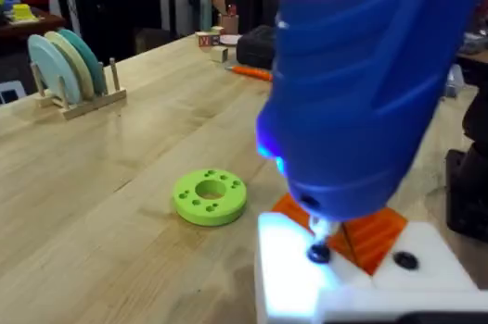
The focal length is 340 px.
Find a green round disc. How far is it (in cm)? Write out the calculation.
Location: (211, 190)
Opposite edges: (173, 197), (246, 197)
Span in the image = 246 - 173 = 73 px
Physical span ≈ 8.6 cm
Distance from the camera = focal length · physical span / span in the image = 340 · 8.6 / 73 = 40.1 cm
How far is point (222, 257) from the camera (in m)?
0.353
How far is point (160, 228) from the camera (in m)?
0.380
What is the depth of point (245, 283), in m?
0.330
